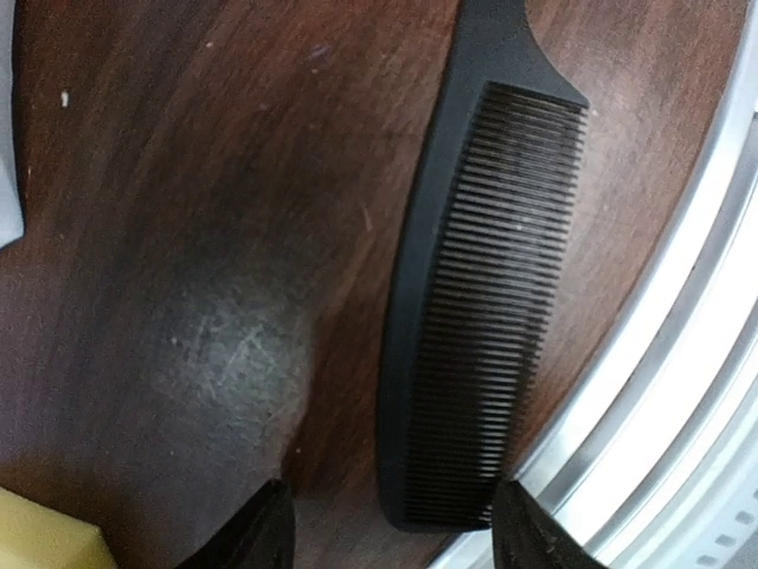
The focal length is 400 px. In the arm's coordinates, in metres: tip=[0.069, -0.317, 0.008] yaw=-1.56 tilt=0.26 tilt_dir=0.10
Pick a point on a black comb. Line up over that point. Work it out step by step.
Black comb: pixel (488, 216)
Spot straight below the gripper: (393, 497)
Error right in the picture ≈ 0.020 m
Error up in the picture ≈ 0.071 m
Picture right, in the arm's axes = (cos(yaw), sin(yaw)) = (cos(-1.56), sin(-1.56)) = (0.011, -1.000)
Picture up, in the arm's axes = (-sin(yaw), cos(yaw)) = (1.000, 0.011)
Move = error right × picture right + error up × picture up = 0.020 × (0.011, -1.000) + 0.071 × (1.000, 0.011) = (0.071, -0.019) m
Target = tip + move = (0.069, -0.317) + (0.071, -0.019) = (0.140, -0.336) m
Distance to move = √(0.071² + (-0.019)²) = 0.073 m
Already lined up (within 0.02 m)? 0.073 ≥ 0.02, so no
